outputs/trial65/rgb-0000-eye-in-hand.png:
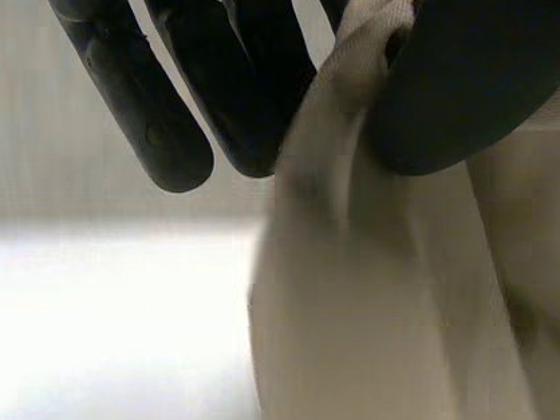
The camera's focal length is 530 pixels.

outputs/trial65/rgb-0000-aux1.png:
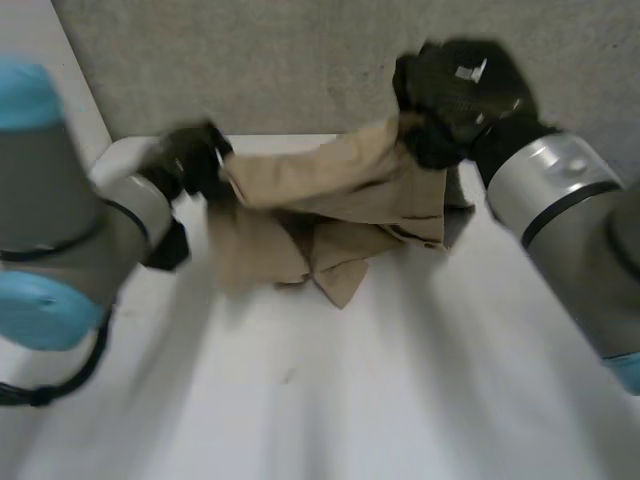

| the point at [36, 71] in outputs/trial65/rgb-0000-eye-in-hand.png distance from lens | 590 mm |
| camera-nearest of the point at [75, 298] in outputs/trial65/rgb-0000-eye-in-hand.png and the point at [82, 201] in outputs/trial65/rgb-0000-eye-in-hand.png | the point at [75, 298] in outputs/trial65/rgb-0000-eye-in-hand.png |
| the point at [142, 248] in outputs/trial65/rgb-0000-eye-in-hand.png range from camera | 645 mm |
